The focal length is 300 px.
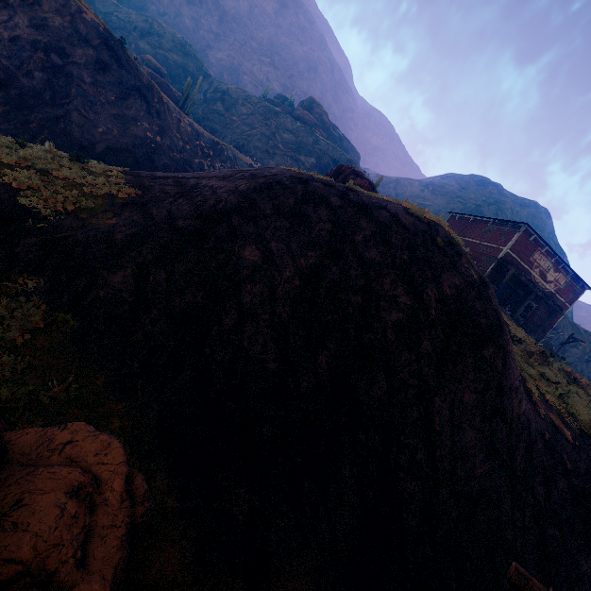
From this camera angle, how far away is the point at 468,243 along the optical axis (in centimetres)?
2596

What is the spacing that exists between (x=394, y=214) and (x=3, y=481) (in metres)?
11.7

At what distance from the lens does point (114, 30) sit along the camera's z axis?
51.3 metres

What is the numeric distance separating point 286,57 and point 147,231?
305 feet

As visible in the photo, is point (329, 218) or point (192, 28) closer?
point (329, 218)

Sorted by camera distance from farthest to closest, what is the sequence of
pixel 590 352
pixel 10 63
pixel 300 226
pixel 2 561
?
pixel 590 352 → pixel 10 63 → pixel 300 226 → pixel 2 561

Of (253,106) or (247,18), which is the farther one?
(247,18)

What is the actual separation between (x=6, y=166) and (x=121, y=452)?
10146 millimetres

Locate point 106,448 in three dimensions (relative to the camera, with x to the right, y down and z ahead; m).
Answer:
(-2.37, 1.92, 3.79)

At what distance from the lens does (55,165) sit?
420 inches

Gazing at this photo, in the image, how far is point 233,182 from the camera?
13.8 m

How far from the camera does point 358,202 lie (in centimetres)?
1182

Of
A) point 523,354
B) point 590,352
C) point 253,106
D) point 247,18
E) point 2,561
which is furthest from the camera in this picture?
point 247,18

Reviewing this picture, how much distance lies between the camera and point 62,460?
349cm

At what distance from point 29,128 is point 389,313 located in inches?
899

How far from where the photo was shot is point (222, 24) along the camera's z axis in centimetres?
7365

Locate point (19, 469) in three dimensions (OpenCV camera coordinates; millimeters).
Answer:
(-2793, 1761, 3070)

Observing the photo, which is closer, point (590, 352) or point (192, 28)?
point (590, 352)

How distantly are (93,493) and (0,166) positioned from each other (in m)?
10.4

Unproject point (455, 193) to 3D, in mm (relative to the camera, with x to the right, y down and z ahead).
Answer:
(33508, -21460, 62987)

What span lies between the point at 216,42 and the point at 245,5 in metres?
19.4

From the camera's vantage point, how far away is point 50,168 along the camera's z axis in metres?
10.5

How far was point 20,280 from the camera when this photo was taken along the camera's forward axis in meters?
7.59
